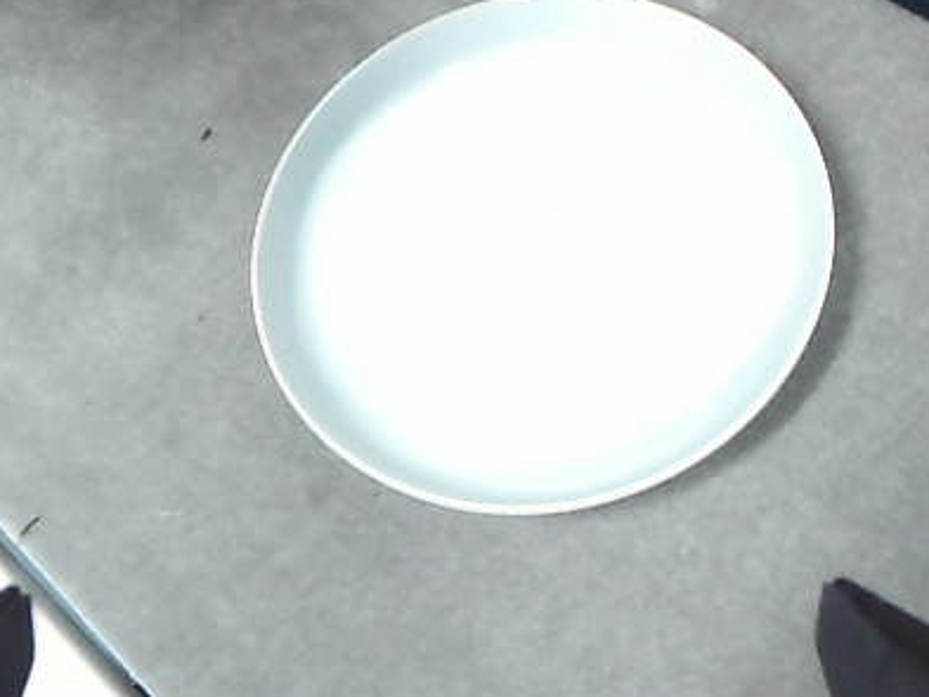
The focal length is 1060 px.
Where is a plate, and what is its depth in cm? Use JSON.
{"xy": [540, 270], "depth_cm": 35.1}
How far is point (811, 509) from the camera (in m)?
0.307
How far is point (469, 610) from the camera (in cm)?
31.9
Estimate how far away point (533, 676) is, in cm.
30.9
